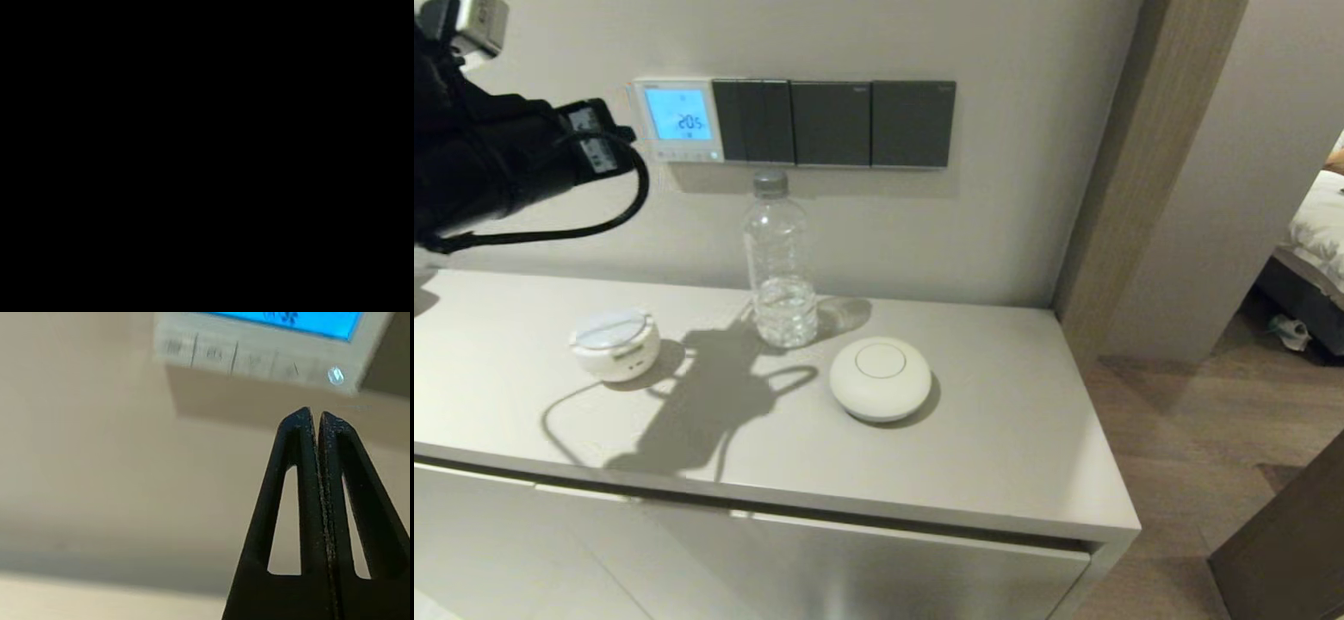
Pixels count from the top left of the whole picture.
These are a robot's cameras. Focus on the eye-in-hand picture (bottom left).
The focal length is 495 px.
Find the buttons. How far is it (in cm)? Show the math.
Position in the image: (245, 356)
Opposite edges: (234, 359), (272, 366)
Size in pixels = sqrt((272 - 234)^2 + (366 - 359)^2) = 39 px
True size ≈ 1.5 cm
Distance from the camera = focal length * true size / size in pixels = 495 * 1.5 / 39 = 19.0 cm
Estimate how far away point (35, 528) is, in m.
0.302
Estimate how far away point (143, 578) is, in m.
0.337
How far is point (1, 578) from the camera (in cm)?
29.4
